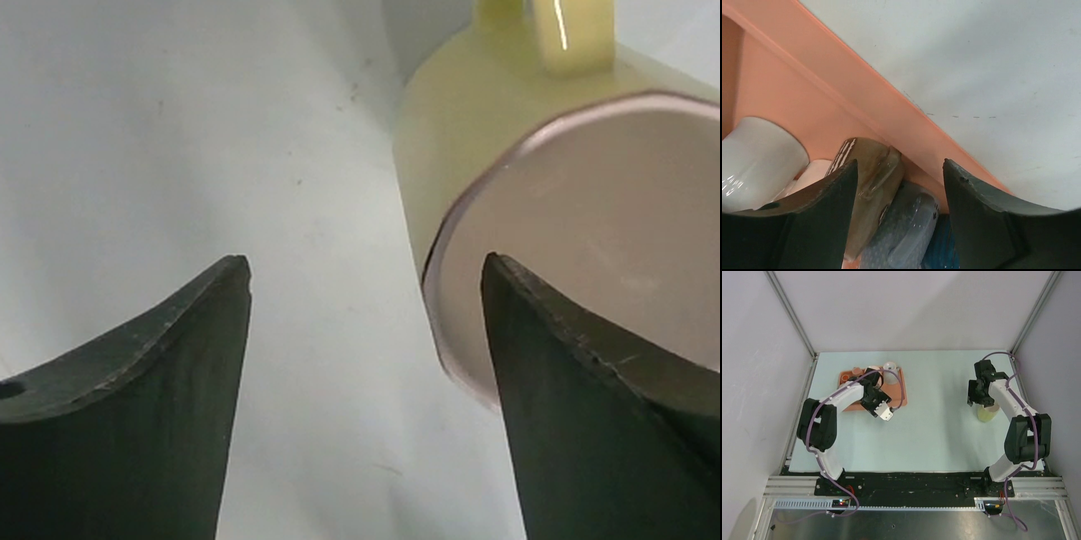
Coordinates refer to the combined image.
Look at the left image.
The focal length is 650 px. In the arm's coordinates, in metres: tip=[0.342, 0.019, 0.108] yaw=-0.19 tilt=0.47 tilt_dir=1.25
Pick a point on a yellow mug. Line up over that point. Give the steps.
Yellow mug: pixel (611, 224)
Where the gripper would land: (350, 135)
Gap right in the image ≈ 0.073 m
Gap up in the image ≈ -0.008 m
Image right, in the arm's axes = (cos(yaw), sin(yaw)) = (cos(-0.19), sin(-0.19)) = (0.982, -0.189)
Image up, in the arm's axes = (-sin(yaw), cos(yaw)) = (0.189, 0.982)
Move = gap right × image right + gap up × image up = 0.073 × (0.982, -0.189) + (-0.008) × (0.189, 0.982) = (0.070, -0.022) m
New position = tip + move = (0.342, 0.019) + (0.070, -0.022) = (0.412, -0.003) m
Length of the move = √(0.070² + (-0.022)²) = 0.073 m
Lined up already (within 0.02 m)? 0.073 ≥ 0.02, so no
